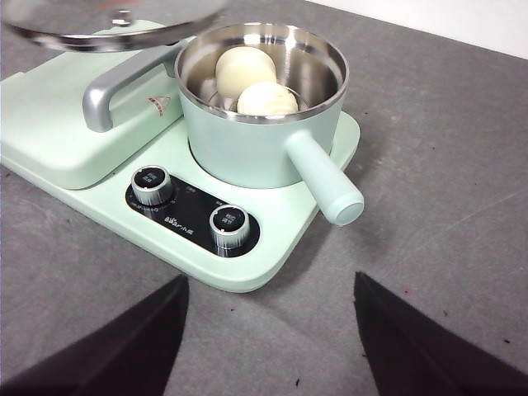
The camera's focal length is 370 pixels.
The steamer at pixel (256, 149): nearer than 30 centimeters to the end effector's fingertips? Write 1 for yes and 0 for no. 1
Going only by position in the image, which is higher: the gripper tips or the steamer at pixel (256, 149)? the steamer at pixel (256, 149)
